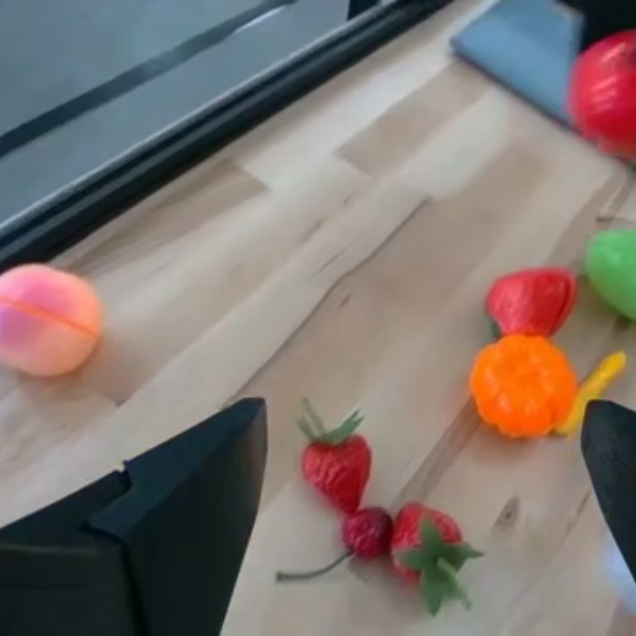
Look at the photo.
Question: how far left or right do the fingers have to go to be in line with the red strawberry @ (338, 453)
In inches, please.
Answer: left 1.1 inches

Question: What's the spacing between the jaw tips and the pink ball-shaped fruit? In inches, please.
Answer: 8.5 inches

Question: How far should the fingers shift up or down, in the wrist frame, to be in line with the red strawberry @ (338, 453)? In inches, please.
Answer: down 3.4 inches

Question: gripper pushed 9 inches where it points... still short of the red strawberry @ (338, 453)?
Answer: no

